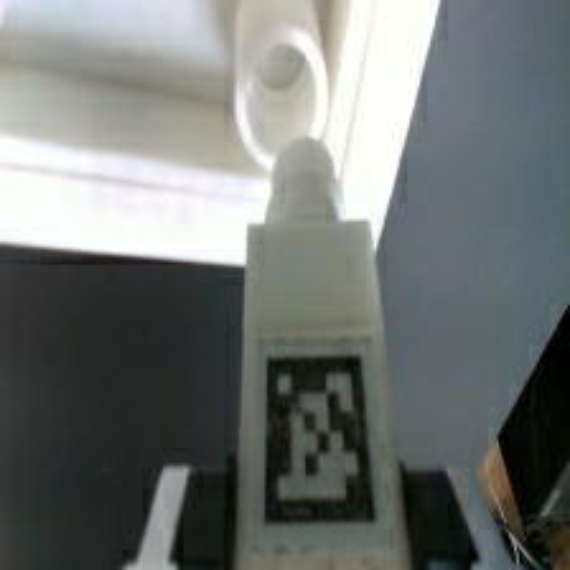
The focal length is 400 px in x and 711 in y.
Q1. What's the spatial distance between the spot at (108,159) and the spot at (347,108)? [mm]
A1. About 86 millimetres

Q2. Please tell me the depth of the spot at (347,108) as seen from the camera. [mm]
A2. About 145 millimetres

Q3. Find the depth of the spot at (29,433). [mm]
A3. About 250 millimetres

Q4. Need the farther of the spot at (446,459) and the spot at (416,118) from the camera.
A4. The spot at (446,459)

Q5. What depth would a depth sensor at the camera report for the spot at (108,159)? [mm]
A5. About 143 millimetres

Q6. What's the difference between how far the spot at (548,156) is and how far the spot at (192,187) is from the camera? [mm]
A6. About 51 millimetres

